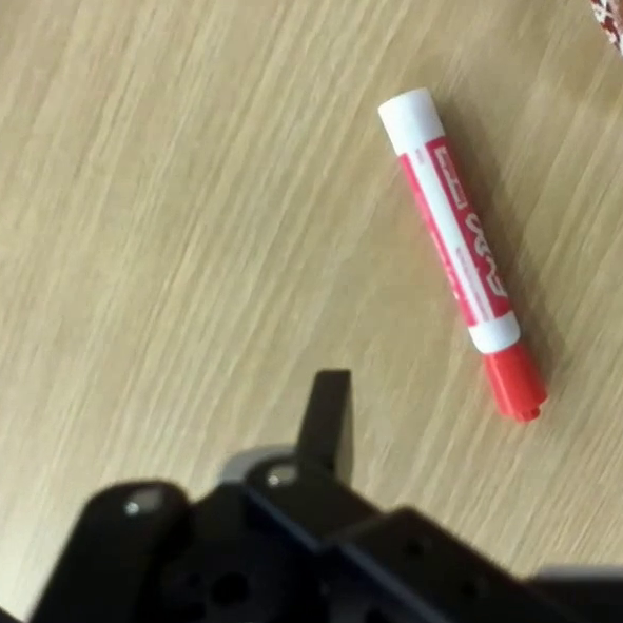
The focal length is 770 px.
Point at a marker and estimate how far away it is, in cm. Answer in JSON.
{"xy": [460, 237], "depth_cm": 26.2}
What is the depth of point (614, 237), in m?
0.270
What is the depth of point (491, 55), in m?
0.266
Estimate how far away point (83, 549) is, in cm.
9.6
